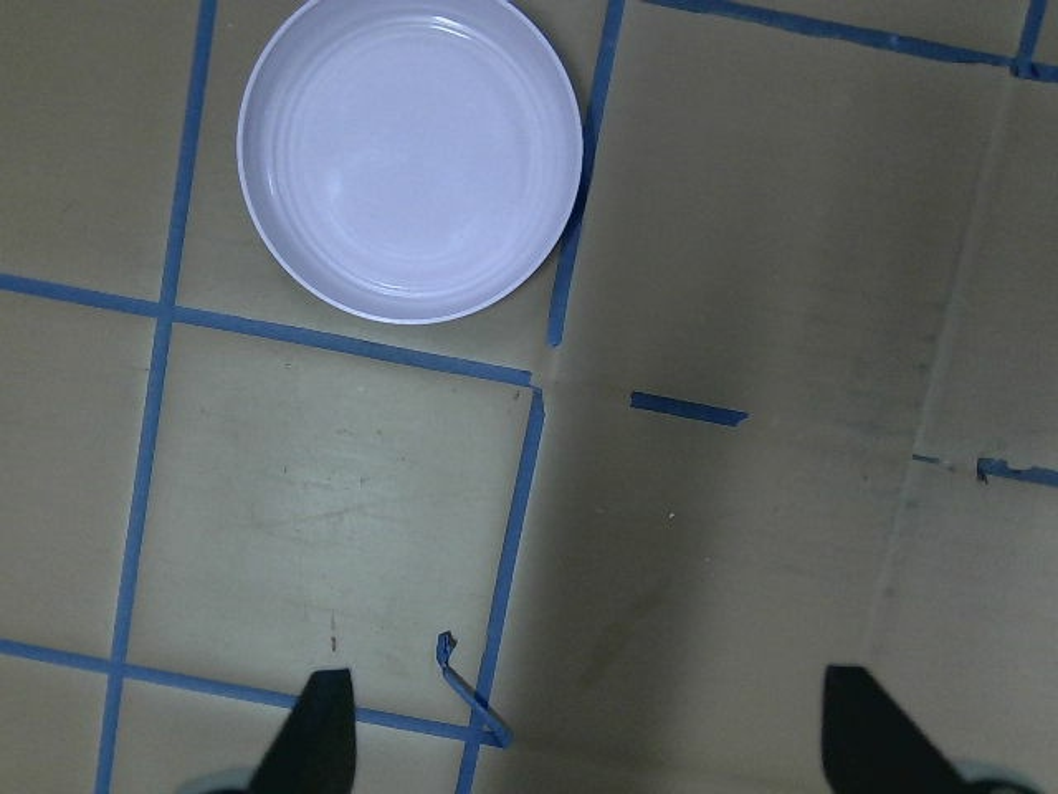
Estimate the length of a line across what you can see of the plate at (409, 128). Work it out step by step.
Actual size ≈ 20.0 cm
Opposite edges: (238, 162), (581, 162)
Size in the image = 581 - 238 = 343 px
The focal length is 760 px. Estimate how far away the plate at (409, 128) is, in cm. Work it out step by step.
Depth = focal length × actual size / size in the image = 760 × 20.0 / 343 = 44.3 cm
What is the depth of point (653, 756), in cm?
51.2
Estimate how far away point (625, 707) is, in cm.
50.9
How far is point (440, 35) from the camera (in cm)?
45.0
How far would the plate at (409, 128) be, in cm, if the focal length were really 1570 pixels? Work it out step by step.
Depth = focal length × actual size / size in the image = 1570 × 20.0 / 343 = 91.5 cm
